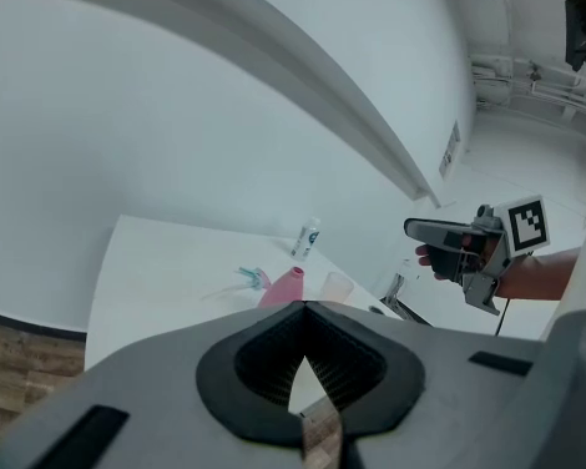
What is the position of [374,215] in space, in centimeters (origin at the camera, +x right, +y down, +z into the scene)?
(62.3, -14.0, 135.4)

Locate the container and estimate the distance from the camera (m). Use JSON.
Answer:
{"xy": [284, 286], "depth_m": 0.346}

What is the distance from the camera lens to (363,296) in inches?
26.35

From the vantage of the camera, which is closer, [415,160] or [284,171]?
[284,171]

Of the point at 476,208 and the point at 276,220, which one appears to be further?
the point at 476,208

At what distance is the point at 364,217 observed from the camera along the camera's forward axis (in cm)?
128.3

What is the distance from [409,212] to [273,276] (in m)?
1.780

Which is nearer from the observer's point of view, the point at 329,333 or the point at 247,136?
the point at 329,333

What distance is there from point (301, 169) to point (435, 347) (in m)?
0.824

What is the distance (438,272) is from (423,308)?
2.554 meters

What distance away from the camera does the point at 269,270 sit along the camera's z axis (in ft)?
1.957

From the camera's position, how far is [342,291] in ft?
1.594

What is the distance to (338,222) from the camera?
3.725 ft

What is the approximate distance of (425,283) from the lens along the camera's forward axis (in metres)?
2.118

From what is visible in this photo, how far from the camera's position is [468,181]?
179.4 cm

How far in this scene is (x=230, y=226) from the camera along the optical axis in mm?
751

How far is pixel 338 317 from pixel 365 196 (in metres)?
1.219

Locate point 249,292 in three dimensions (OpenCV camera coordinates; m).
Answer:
(-0.107, 0.146, 0.463)
